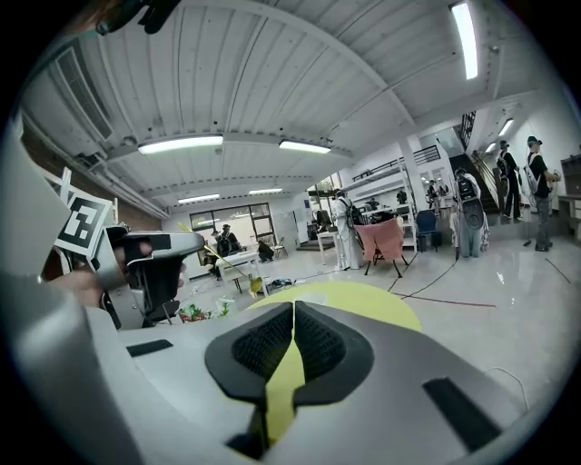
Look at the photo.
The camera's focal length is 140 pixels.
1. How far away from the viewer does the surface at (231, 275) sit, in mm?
2007 millimetres
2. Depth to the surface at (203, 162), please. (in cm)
268.6 centimetres
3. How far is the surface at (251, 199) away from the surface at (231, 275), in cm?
402.9 centimetres
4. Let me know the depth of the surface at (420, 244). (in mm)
2312 millimetres
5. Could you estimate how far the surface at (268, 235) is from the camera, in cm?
541.7 centimetres
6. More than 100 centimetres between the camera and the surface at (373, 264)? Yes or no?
Yes
